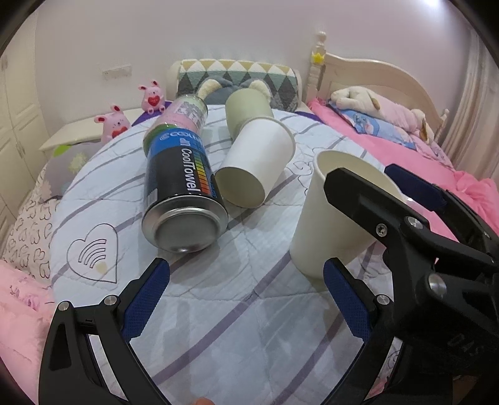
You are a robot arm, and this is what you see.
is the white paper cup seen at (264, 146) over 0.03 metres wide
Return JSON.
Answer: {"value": true}
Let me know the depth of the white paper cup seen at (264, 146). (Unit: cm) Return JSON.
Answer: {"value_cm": 17.6}
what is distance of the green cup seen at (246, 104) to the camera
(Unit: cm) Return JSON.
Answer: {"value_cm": 25.5}
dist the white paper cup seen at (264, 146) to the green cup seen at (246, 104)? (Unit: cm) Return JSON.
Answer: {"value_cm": 12.2}
